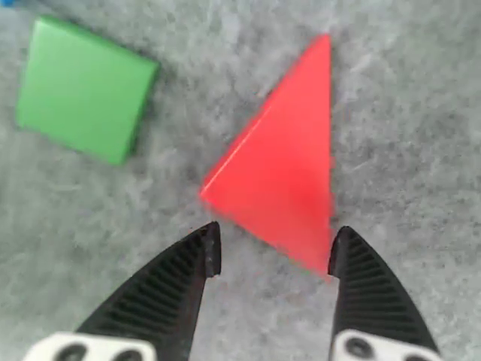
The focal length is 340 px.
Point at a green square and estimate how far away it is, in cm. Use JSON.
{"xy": [83, 90], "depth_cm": 10.8}
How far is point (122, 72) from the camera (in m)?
0.108
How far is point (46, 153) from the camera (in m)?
0.124
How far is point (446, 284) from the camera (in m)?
0.169
